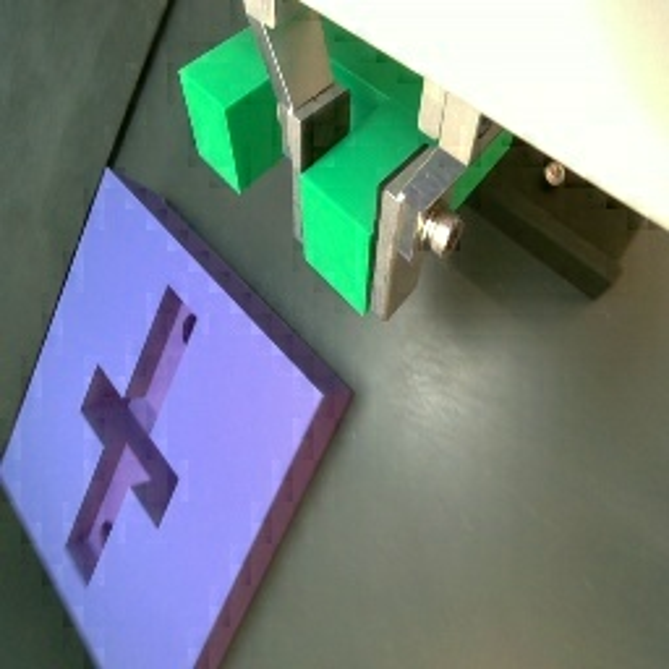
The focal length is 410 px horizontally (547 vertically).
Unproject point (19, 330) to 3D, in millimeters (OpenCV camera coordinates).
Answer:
(-312, -5, 411)

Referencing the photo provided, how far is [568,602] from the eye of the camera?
228 mm

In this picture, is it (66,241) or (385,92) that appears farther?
(66,241)

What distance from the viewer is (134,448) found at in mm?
328

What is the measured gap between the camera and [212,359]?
0.270 metres

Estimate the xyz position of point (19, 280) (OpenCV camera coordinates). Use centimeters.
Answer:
(-30.2, -4.2, 39.8)

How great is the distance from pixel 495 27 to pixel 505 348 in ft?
0.663

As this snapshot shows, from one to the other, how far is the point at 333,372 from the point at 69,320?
0.221 metres

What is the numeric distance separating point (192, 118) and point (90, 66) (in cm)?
26.8

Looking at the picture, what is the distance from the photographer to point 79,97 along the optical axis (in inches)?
14.55

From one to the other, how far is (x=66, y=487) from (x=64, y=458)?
0.017 meters

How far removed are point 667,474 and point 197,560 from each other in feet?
0.904

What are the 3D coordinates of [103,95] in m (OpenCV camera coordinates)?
(-0.206, -0.168, 0.374)

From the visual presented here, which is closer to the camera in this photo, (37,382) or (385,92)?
(385,92)

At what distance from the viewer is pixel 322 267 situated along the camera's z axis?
5.93 inches

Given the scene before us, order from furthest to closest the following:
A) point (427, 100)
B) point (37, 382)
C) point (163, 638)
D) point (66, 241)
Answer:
point (66, 241) → point (37, 382) → point (163, 638) → point (427, 100)

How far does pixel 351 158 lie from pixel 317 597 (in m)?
0.238

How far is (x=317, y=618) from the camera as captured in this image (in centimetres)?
28.8

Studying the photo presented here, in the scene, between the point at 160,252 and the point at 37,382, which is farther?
the point at 37,382

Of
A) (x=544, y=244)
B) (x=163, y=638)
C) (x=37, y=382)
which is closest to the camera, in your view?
(x=544, y=244)

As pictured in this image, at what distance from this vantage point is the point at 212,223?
1.128 feet

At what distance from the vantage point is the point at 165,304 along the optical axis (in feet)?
0.972

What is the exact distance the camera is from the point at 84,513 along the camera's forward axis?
324 millimetres
